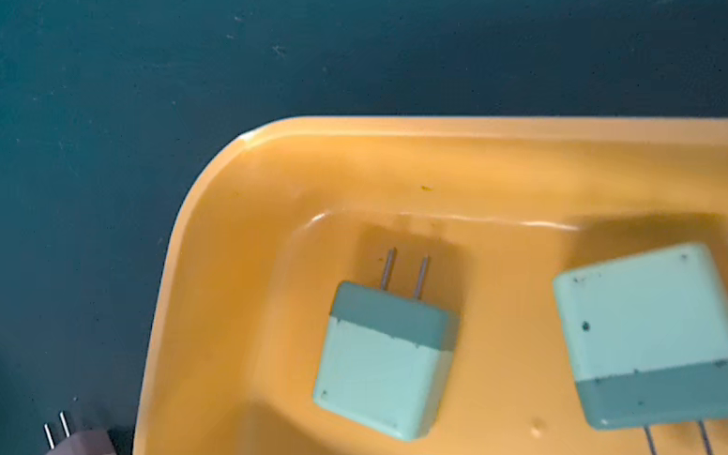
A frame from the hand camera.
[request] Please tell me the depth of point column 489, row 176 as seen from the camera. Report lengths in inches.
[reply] Approximately 9.0 in
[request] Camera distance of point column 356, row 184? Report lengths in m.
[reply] Approximately 0.255 m
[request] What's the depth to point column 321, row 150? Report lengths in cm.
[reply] Approximately 22.9 cm
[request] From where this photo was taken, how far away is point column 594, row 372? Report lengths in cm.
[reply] Approximately 21.4 cm
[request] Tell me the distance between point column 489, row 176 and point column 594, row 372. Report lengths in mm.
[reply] Approximately 64 mm
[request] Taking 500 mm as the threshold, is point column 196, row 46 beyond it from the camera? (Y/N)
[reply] N
